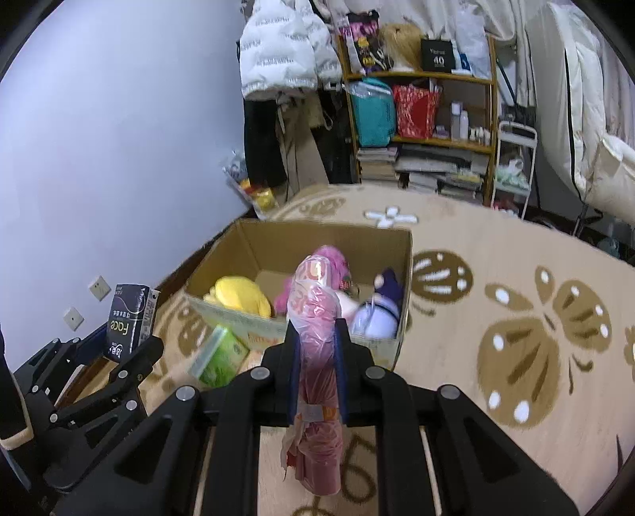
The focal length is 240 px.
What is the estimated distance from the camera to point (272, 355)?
0.298ft

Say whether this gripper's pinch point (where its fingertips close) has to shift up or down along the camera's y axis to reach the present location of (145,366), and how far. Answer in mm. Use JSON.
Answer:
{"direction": "down", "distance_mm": 33}

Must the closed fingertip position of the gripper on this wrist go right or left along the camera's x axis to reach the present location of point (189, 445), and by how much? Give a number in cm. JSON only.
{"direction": "left", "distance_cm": 3.7}

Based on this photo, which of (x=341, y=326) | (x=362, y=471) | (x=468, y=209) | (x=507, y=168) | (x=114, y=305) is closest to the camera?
(x=341, y=326)

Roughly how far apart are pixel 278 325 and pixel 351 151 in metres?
1.16

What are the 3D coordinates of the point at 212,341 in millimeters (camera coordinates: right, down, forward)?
(-126, 95, 267)

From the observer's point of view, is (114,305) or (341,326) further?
(114,305)

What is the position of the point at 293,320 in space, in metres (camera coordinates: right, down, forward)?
(-0.011, 0.027, 0.114)

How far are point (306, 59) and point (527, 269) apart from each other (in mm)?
949

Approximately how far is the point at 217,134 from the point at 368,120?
757mm

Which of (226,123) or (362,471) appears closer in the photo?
(362,471)

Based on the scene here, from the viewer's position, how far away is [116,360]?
0.409 feet

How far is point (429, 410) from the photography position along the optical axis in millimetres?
62

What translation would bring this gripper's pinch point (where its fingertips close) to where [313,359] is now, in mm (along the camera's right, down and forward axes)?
(-2, 7, -24)

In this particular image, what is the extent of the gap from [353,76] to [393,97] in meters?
0.21

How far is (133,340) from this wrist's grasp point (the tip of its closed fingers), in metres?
0.13

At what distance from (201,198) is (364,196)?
2.994 feet

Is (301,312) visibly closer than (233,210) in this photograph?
Yes

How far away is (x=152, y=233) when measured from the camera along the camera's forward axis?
957mm

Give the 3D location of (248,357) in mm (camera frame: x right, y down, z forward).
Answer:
(-91, 125, 301)

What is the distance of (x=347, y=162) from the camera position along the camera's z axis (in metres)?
1.21

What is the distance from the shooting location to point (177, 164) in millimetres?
962

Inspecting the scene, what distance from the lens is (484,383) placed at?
0.703 feet

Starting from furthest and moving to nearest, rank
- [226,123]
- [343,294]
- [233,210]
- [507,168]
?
1. [233,210]
2. [226,123]
3. [507,168]
4. [343,294]

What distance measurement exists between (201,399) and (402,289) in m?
0.25

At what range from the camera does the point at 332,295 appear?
11.9 cm

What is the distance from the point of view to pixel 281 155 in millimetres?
1110
